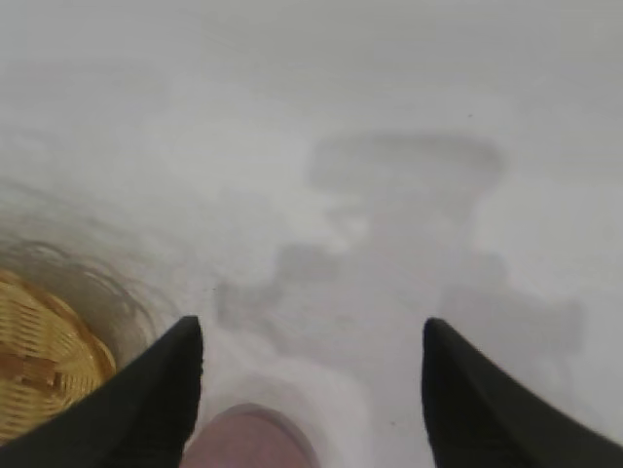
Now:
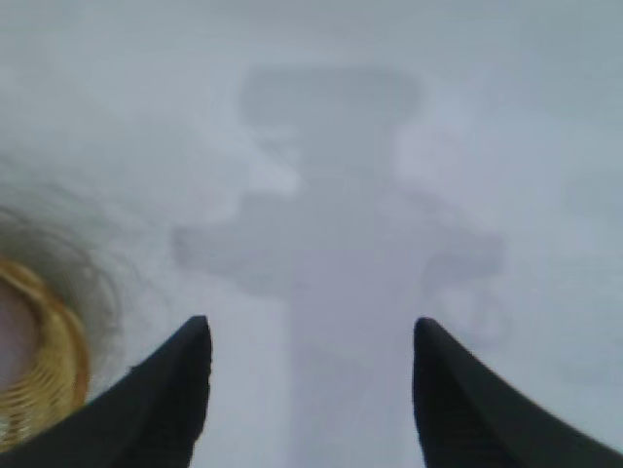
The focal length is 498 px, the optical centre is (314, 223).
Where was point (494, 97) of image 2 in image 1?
[555, 101]
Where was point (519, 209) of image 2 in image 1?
[596, 226]
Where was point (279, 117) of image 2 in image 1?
[316, 138]
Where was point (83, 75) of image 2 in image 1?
[124, 110]
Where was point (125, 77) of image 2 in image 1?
[163, 109]
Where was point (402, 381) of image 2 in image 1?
hidden
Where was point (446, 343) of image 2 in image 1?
on the gripper
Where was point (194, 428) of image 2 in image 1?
on the gripper
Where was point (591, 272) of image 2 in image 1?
out of view
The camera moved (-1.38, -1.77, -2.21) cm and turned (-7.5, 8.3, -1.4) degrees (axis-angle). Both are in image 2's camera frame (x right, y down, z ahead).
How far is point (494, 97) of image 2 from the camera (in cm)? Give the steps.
Same point in image 1: (555, 101)
Lens distortion: small
Without the rotation = (555, 101) rotated by (7.5, -8.3, 1.4) degrees = (482, 44)
Shift in y = 44 - 97 = -53 px
Pixels from centre = 44 - 223 = -179 px
Depth = (focal length × move down - pixels from centre × move ahead) / shift = (498 × (-1.77) - (-179) × (-2.21)) / (-53) = (-881.46 - 395.59) / (-53) = -1277.05 / (-53) = 24.1 cm
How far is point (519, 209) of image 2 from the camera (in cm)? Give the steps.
Same point in image 1: (596, 226)
Lens distortion: small
Without the rotation = (596, 226) rotated by (7.5, -8.3, 1.4) degrees = (509, 168)
Shift in y = 168 - 209 = -41 px
Pixels from centre = 168 - 223 = -55 px
Depth = (focal length × move down - pixels from centre × move ahead) / shift = (498 × (-1.77) - (-55) × (-2.21)) / (-41) = (-881.46 - 121.55) / (-41) = -1003.01 / (-41) = 24.5 cm
